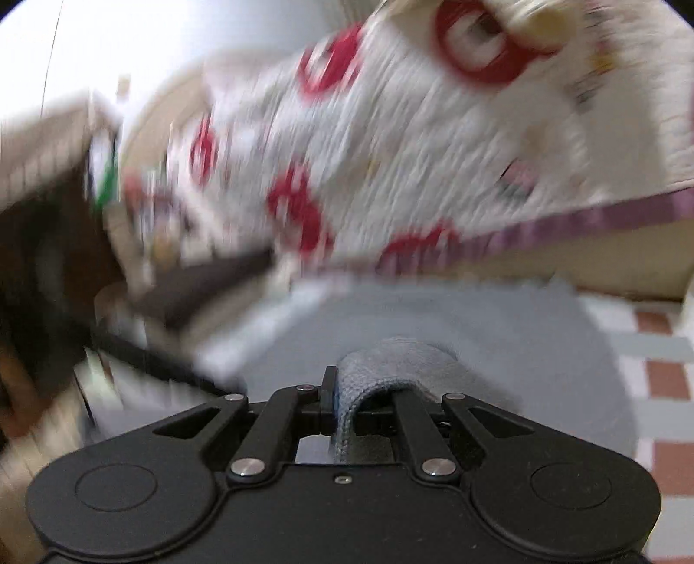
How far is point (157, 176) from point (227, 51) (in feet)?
3.456

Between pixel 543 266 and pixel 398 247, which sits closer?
pixel 543 266

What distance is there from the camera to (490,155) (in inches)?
17.77

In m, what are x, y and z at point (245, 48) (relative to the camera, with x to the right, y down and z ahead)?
(-0.594, -1.572, 1.474)

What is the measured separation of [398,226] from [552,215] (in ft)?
0.987

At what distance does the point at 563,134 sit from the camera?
356mm

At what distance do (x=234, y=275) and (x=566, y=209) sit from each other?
2.140 feet

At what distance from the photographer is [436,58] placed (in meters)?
0.425

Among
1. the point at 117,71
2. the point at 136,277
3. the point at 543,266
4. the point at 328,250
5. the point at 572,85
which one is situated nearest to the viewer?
the point at 572,85

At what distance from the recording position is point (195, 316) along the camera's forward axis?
603mm

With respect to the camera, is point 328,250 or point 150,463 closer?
point 150,463

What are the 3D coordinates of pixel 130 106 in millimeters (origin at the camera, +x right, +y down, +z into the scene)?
(-1051, -981, 1131)

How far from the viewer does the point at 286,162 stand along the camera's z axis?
73.1 centimetres

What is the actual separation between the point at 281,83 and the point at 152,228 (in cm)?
63.6

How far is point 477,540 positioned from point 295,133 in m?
0.784

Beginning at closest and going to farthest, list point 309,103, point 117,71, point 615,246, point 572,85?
point 572,85, point 615,246, point 309,103, point 117,71

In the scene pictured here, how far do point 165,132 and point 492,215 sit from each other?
1.513 metres

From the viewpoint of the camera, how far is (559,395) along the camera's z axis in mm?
275

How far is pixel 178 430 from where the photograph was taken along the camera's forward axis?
0.073m

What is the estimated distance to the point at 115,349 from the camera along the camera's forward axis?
0.205 metres

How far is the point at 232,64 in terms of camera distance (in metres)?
1.342

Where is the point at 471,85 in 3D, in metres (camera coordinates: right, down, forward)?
(0.212, -0.358, 0.411)

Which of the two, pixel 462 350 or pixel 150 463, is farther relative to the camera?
pixel 462 350
